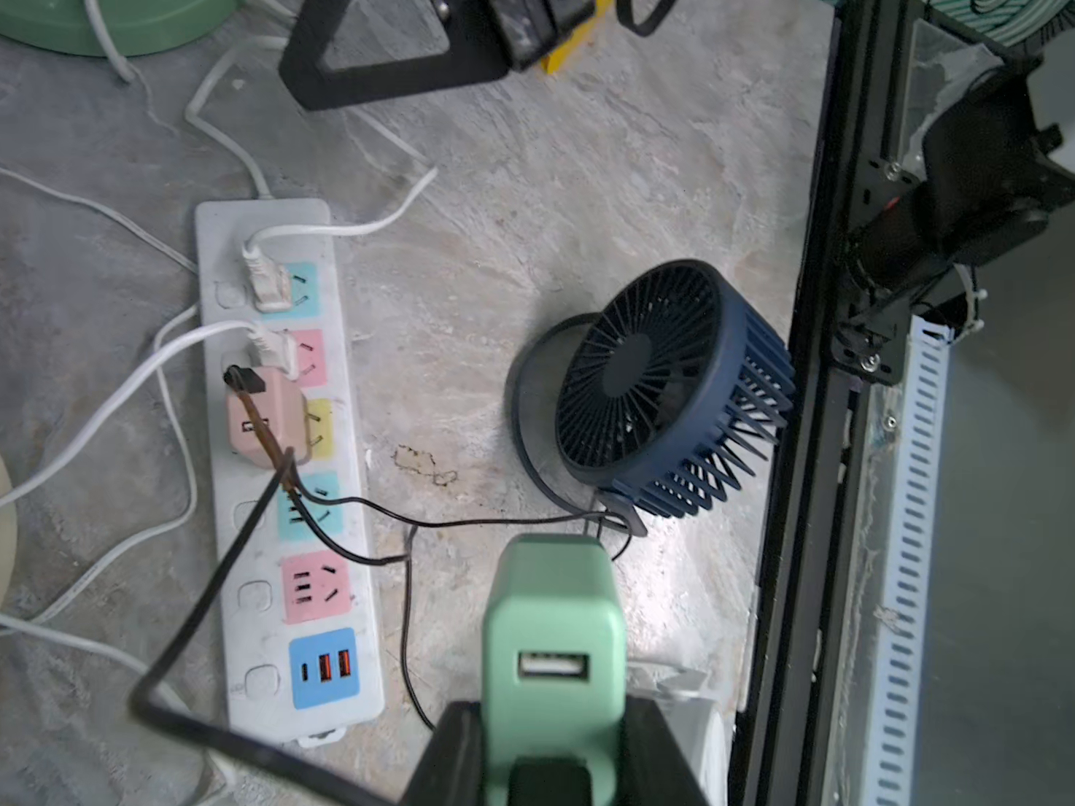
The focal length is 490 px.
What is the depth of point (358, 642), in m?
0.273
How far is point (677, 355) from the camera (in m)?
0.246
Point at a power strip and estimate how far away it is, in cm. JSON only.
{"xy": [298, 599], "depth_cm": 27.1}
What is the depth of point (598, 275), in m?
0.380
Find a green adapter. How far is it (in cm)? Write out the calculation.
Position in the image: (556, 627)
Endpoints: (482, 677), (625, 681)
Apparent span = sqrt((625 - 482)^2 + (681 - 677)^2) = 143 px
Real span ≈ 2.2 cm
Depth = focal length * real span / apparent span = 490 * 2.2 / 143 = 7.5 cm
